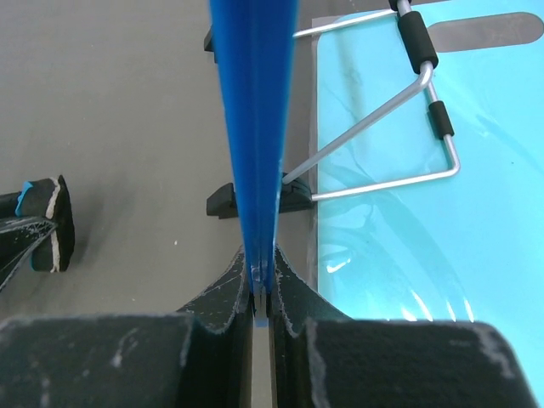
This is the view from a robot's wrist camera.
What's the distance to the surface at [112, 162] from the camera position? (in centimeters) Roughly 28.7 cm
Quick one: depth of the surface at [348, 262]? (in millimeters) Roughly 222 mm
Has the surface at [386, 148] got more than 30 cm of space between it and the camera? No
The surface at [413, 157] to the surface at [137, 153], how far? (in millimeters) Roughly 222 mm
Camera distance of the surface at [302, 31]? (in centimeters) Roughly 28.3 cm
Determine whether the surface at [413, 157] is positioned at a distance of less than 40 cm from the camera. Yes
